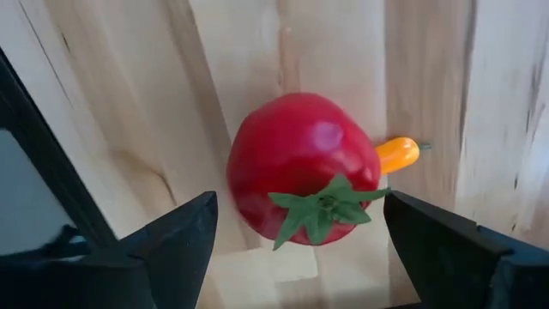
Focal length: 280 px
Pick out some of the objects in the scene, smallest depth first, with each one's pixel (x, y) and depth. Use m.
1. red tomato: [294, 143], 0.101 m
2. orange pepper: [395, 154], 0.154 m

